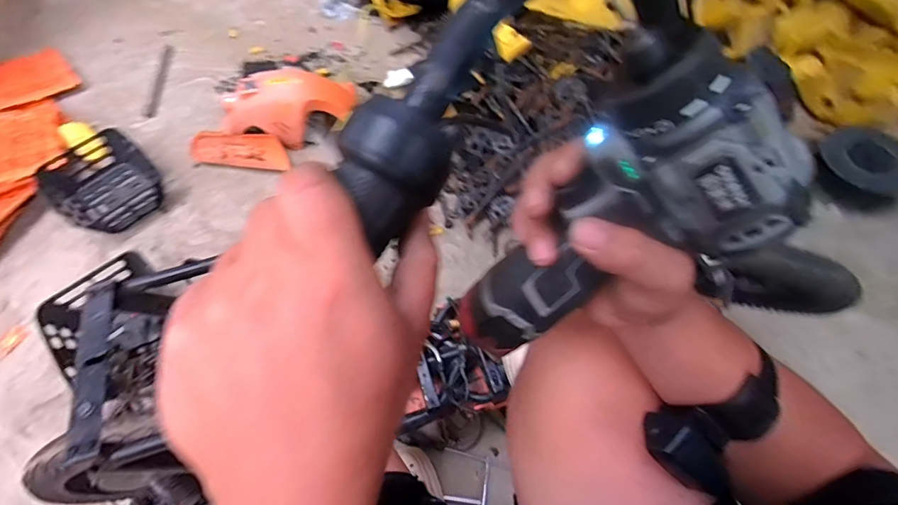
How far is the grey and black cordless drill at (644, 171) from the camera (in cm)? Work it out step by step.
Opposite edges: (708, 31), (496, 354)
Actual span ~ 21.8 cm
Span in the image = sqrt((708 - 496)**2 + (354 - 31)**2) = 386 px
Focal length ~ 440 px
Depth = focal length * actual span / span in the image = 440 * 21.8 / 386 = 24.8 cm
